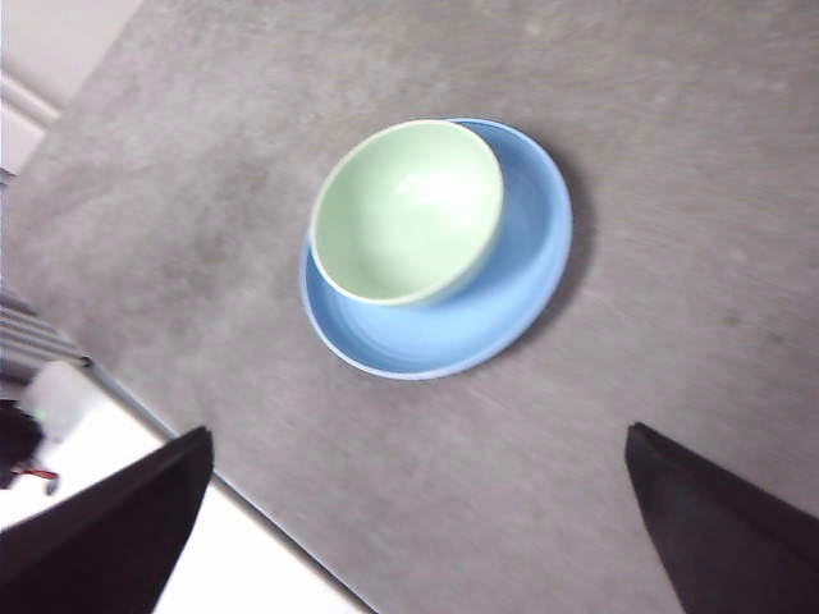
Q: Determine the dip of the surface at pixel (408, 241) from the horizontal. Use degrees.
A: 10
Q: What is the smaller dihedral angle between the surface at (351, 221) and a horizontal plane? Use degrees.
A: 59
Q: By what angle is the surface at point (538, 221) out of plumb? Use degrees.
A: 75
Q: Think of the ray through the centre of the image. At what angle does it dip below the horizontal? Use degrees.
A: 59
